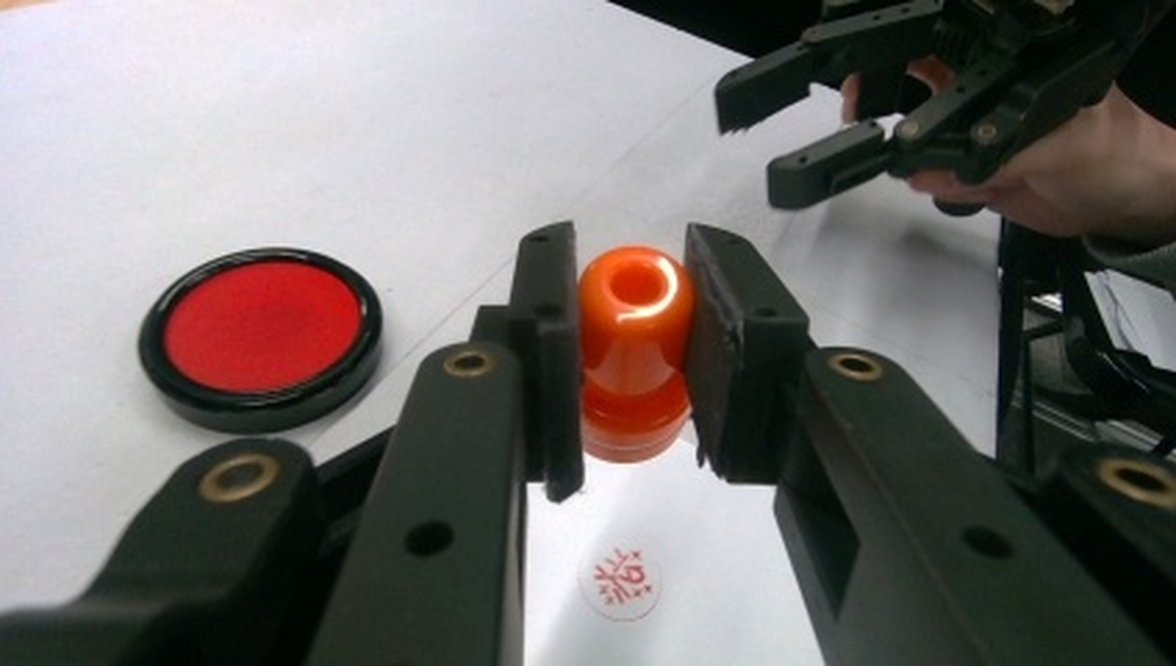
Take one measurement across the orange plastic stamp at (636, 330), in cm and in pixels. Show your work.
Real size ≈ 3.9 cm
Opposite edges: (636, 248), (636, 462)
Size in pixels = 462 - 248 = 214 px
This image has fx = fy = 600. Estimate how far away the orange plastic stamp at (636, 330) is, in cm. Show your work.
Distance = focal length * real size / size in pixels = 600 * 3.9 / 214 = 10.9 cm
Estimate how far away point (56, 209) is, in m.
0.219
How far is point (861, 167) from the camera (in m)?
0.210
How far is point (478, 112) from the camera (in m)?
0.322
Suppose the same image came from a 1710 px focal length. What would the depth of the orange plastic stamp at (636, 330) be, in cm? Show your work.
Distance = focal length * real size / size in pixels = 1710 * 3.9 / 214 = 31.2 cm
